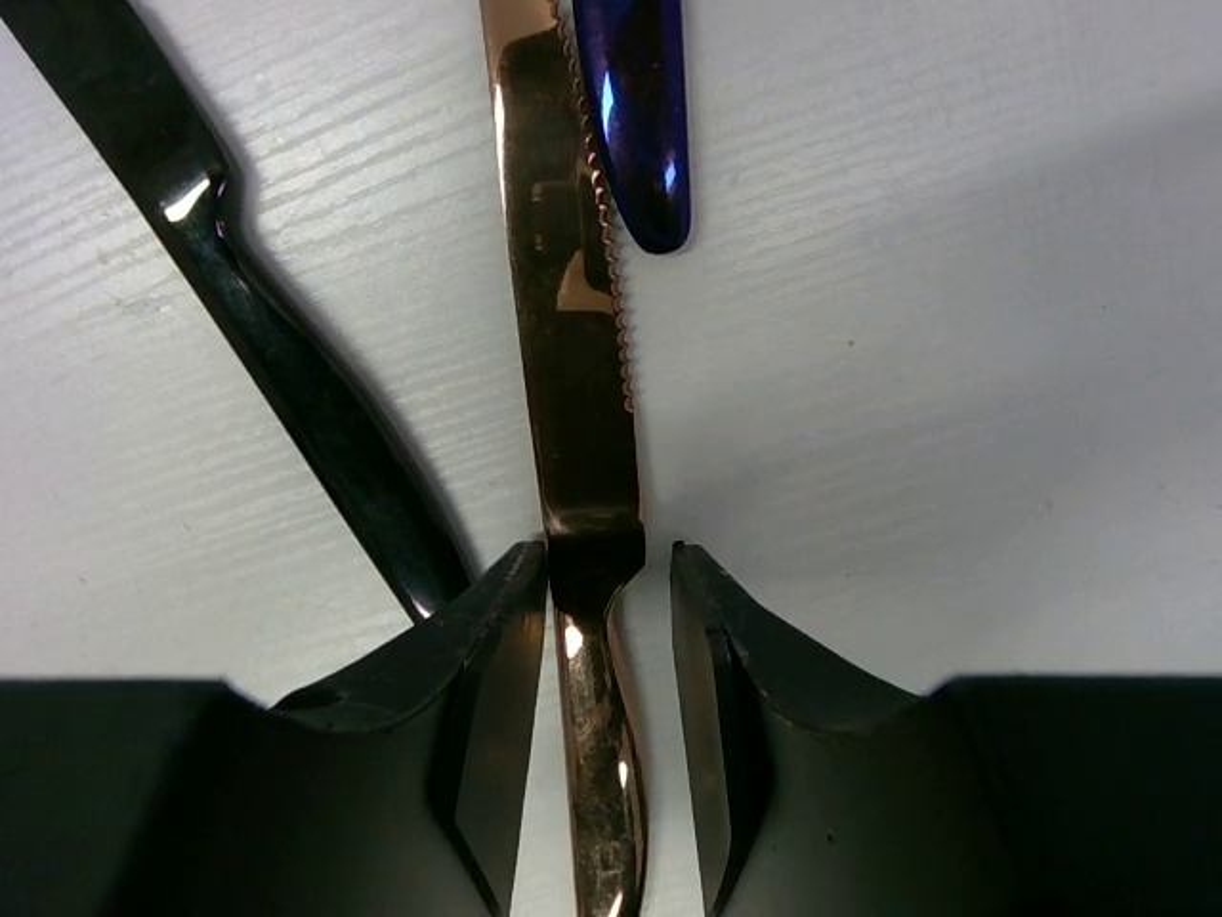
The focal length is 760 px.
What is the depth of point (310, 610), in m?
0.154
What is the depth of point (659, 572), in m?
0.149
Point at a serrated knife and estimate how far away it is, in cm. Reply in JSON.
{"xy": [554, 195], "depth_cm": 12.7}
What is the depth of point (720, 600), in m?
0.107
